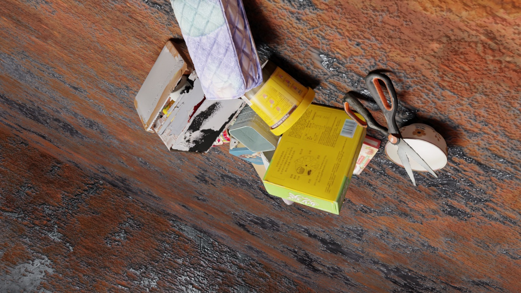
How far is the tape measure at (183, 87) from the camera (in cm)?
93.0
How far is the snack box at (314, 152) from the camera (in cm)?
77.8
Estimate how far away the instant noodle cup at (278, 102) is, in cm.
75.0
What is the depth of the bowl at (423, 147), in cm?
72.9
